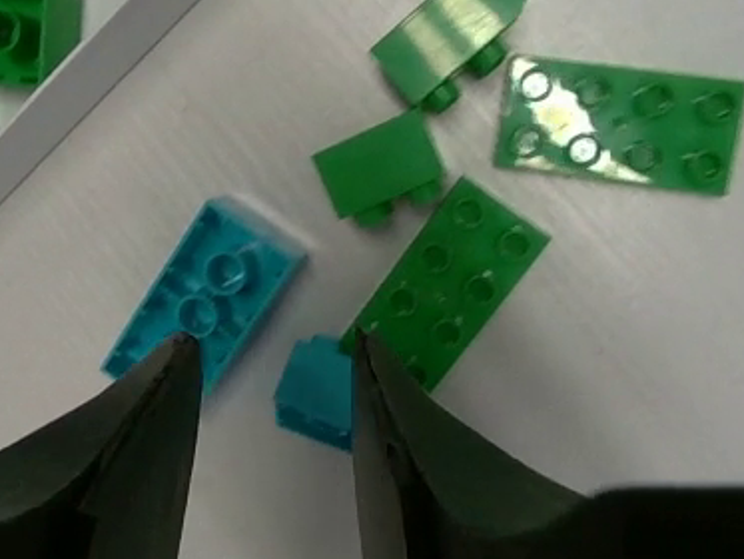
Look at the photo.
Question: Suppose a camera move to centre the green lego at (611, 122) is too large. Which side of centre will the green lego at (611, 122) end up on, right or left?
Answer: left

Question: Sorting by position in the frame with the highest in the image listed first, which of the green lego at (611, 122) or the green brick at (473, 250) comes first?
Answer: the green lego

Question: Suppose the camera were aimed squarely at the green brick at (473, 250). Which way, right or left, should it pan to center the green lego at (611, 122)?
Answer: right

